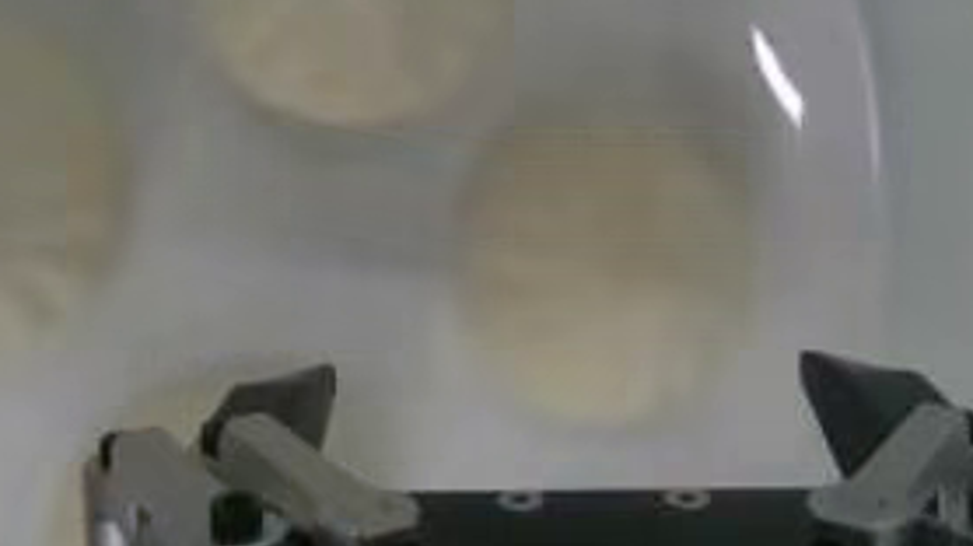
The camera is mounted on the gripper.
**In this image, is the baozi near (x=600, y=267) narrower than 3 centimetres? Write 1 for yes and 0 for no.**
0

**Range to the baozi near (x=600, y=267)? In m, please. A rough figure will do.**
0.31 metres

